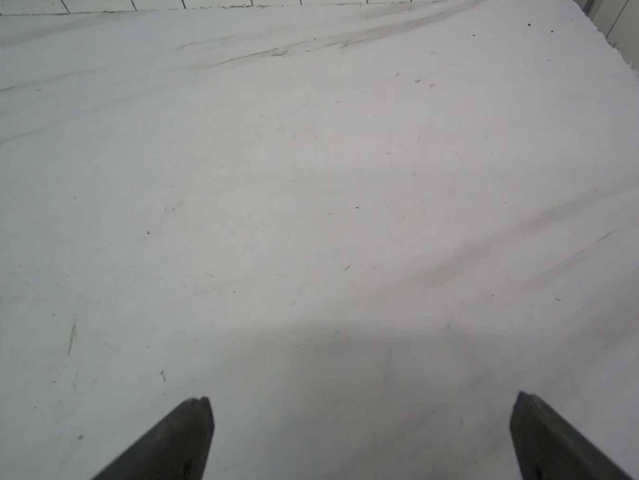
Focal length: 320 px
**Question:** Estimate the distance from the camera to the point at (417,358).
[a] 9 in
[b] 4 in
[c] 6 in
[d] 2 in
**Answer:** c

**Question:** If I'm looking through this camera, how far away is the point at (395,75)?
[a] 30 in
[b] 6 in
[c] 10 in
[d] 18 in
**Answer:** c

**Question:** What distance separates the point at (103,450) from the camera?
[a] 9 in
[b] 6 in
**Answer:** b

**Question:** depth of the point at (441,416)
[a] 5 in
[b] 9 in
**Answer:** a

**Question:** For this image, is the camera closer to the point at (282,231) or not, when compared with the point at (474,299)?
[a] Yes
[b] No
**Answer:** b

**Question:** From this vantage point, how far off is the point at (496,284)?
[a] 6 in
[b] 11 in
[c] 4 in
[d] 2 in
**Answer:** a

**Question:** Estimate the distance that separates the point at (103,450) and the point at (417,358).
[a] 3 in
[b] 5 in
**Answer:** b

